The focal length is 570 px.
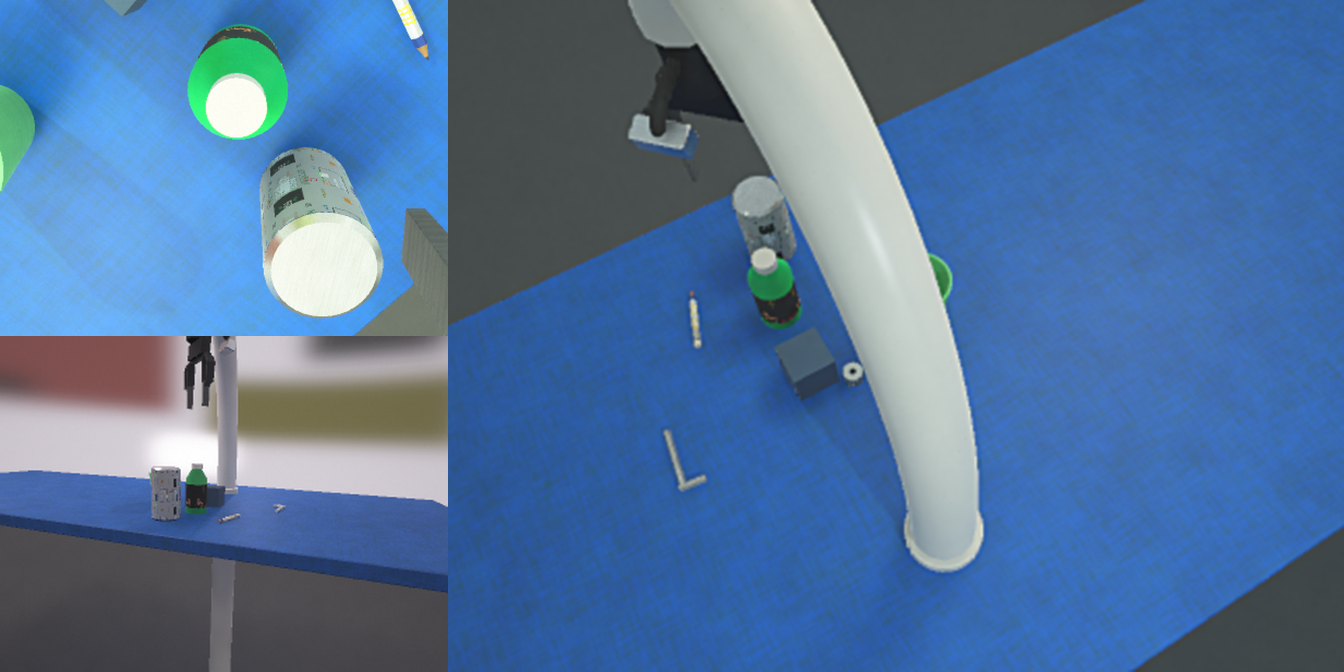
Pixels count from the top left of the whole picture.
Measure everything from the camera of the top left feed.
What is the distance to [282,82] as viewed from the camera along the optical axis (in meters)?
0.308

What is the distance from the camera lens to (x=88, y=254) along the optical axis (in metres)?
0.455

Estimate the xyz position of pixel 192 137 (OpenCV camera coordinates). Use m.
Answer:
(-0.023, -0.023, 0.418)

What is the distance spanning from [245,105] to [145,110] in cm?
15.1

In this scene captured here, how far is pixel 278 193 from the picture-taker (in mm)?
355

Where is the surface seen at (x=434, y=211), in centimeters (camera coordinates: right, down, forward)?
(15.9, 3.3, 43.0)

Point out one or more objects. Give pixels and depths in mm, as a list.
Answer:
- can (316, 236): 307 mm
- bottle (238, 83): 275 mm

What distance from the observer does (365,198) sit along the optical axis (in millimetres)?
429

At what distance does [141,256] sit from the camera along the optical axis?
0.454m

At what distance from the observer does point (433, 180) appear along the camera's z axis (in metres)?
0.422

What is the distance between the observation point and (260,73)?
29.5 centimetres

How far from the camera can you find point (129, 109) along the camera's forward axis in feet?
1.355
